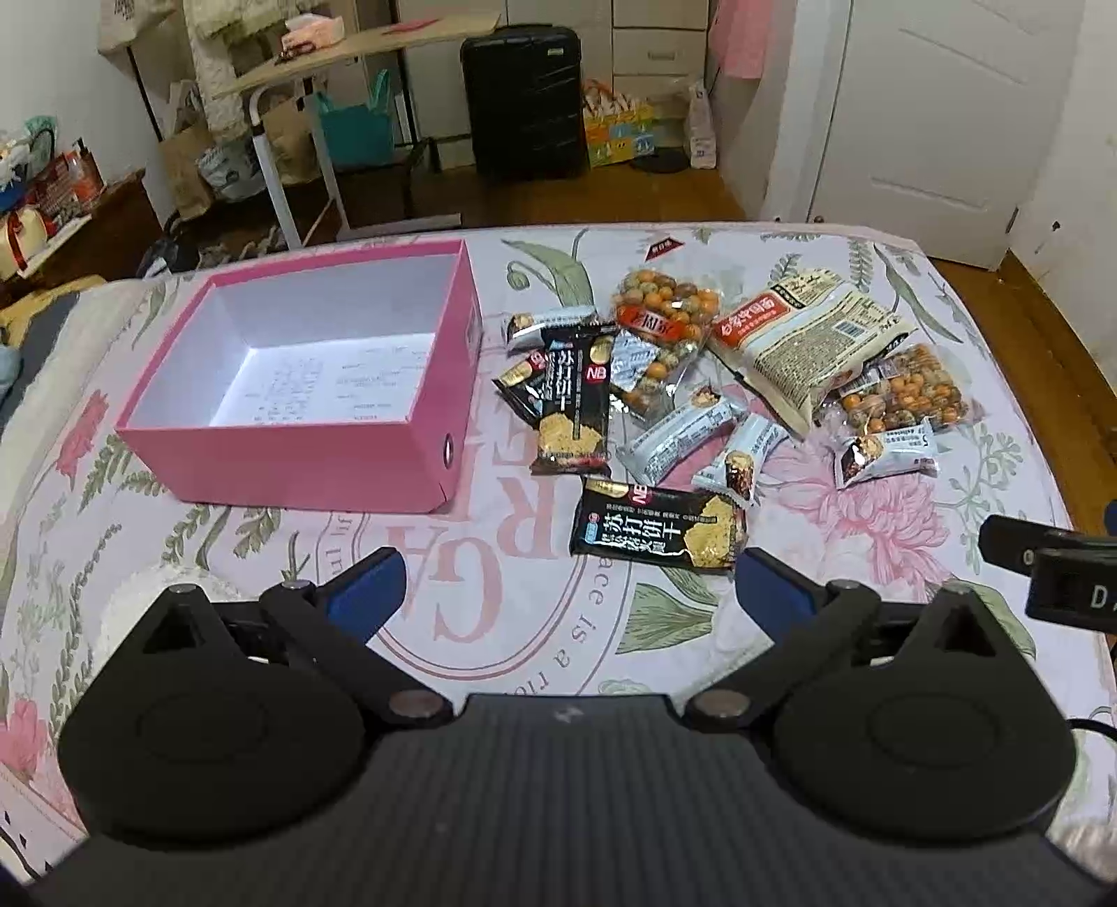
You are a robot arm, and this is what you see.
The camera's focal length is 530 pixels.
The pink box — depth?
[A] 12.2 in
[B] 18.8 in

B

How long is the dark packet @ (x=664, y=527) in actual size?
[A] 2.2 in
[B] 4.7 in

B

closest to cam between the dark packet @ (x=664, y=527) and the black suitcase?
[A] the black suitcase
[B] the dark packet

B

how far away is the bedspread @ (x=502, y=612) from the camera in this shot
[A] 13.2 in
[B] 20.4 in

A

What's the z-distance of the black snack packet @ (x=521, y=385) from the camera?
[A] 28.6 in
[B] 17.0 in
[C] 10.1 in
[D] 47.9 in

B

